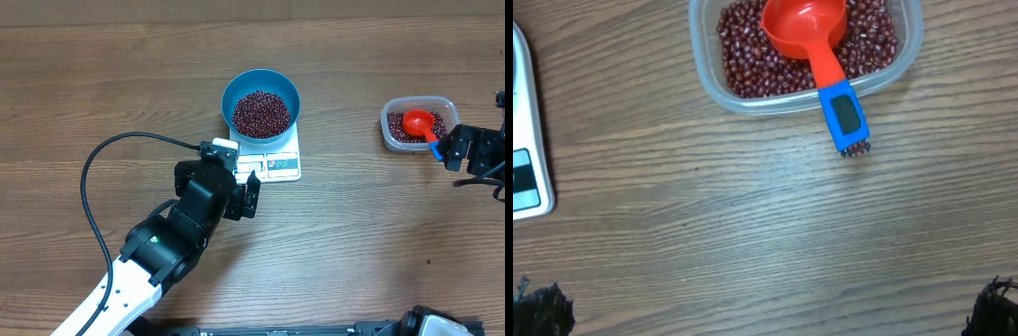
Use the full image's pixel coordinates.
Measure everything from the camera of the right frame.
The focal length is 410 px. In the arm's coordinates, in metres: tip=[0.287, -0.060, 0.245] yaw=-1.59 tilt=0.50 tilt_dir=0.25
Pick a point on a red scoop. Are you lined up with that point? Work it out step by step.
Red scoop: pixel (805, 16)
Where the gripper would land: (818, 217)
Error right in the picture: about -0.010 m
Error up in the picture: about 0.165 m
Picture right, in the arm's axes = (cos(yaw), sin(yaw)) = (cos(-1.59), sin(-1.59)) = (-0.019, -1.000)
Picture up, in the arm's axes = (-sin(yaw), cos(yaw)) = (1.000, -0.019)
Move = error right * picture right + error up * picture up = -0.010 * (-0.019, -1.000) + 0.165 * (1.000, -0.019) = (0.165, 0.007) m
New position = tip + move = (0.287, -0.060) + (0.165, 0.007) = (0.452, -0.053) m
Length of the move = sqrt(0.165^2 + 0.007^2) = 0.165 m
Lined up (within 0.02 m)? 0.165 >= 0.02, so no
